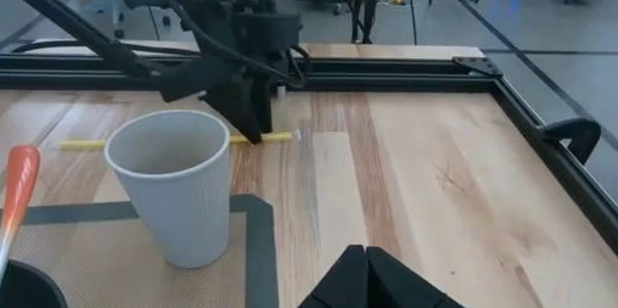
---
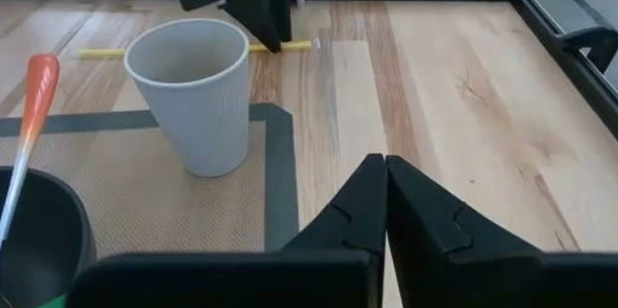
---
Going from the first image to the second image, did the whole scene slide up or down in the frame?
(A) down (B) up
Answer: B
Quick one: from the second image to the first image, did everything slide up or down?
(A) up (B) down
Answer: B
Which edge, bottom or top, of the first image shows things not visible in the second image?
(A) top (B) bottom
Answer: A
